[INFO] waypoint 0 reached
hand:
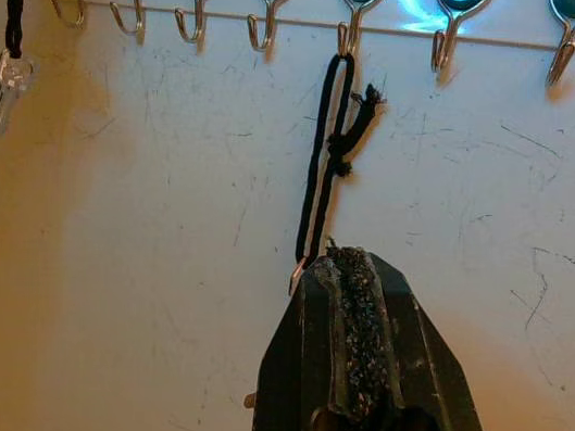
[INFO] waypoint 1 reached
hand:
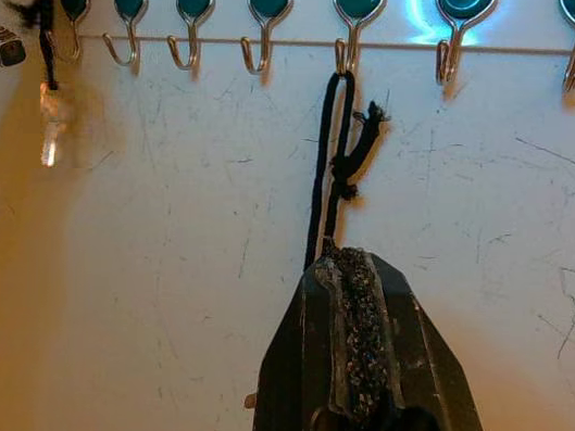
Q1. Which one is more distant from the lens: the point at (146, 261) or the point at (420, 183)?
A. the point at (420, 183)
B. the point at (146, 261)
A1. B.

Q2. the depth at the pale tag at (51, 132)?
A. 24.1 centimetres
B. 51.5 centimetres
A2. A.

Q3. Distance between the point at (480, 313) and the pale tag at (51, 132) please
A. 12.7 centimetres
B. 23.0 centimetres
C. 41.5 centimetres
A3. B.

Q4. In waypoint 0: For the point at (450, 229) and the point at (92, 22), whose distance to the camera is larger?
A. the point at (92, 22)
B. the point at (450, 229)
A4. A.

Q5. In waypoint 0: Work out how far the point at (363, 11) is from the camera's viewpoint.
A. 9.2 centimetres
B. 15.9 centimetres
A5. B.

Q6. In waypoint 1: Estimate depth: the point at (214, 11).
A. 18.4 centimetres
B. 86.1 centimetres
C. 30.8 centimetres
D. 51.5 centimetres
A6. A.

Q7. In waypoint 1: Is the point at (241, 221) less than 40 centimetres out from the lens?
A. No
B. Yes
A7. B.

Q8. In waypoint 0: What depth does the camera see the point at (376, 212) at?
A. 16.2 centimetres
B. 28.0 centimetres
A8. A.

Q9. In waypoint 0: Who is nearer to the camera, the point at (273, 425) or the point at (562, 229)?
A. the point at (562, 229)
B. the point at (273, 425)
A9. B.

